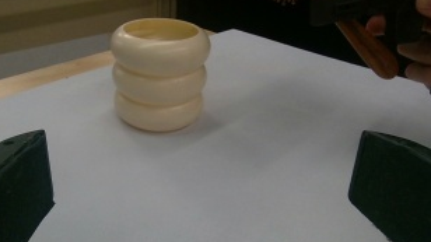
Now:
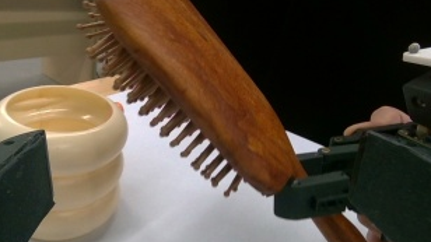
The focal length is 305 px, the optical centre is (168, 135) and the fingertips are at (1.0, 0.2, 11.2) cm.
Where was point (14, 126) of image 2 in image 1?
[131, 41]
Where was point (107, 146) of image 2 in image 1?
[195, 54]
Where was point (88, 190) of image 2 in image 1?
[180, 92]
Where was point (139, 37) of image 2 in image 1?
out of view
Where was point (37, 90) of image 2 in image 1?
[137, 23]
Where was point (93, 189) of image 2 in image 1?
[184, 90]
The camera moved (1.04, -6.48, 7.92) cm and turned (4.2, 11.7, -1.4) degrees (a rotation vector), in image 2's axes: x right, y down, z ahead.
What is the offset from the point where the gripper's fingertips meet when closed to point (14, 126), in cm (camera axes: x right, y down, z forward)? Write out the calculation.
In image 1: (131, 41)
Lens distortion: small
Without the rotation = (131, 41) rotated by (-4.2, -11.7, 1.4) degrees = (69, 60)
Shift in y = 60 - 126 = -66 px
Pixels from centre = 60 - 135 = -75 px
Depth = (focal length * move down - pixels from centre * move ahead) / shift = (305 * (-6.48) - (-75) * 7.92) / (-66) = (-1976.4 - (-594)) / (-66) = -1382.4 / (-66) = 20.9 cm
Right of the camera = (x - centre x) * depth / focal length = (14 - 168) * 20.9 / 305 = -10.6 cm
Down from the camera = (y - centre y) * depth / focal length = (126 - 135) * 20.9 / 305 = -0.6 cm
Offset = (right, down, depth) - fingertips = (-10.6, -0.6, 20.9) - (1.0, 0.2, 11.2) = (-11.6, -0.8, 9.7) cm
Would closing now pinch that exact spot? no
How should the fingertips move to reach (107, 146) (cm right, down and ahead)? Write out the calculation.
In image 1: (195, 54)
Lens distortion: small
Without the rotation = (195, 54) rotated by (-4.2, -11.7, 1.4) degrees = (134, 77)
Shift in y = 77 - 146 = -69 px
Pixels from centre = 77 - 135 = -58 px
Depth = (focal length * move down - pixels from centre * move ahead) / shift = (305 * (-6.48) - (-58) * 7.92) / (-69) = (-1976.4 - (-459.36)) / (-69) = -1517.04 / (-69) = 22.0 cm
Right of the camera = (x - centre x) * depth / focal length = (107 - 168) * 22.0 / 305 = -4.4 cm
Down from the camera = (y - centre y) * depth / focal length = (146 - 135) * 22.0 / 305 = 0.8 cm
Offset = (right, down, depth) - fingertips = (-4.4, 0.8, 22.0) - (1.0, 0.2, 11.2) = (-5.4, 0.6, 10.8) cm
Would closing now pinch that exact spot? no
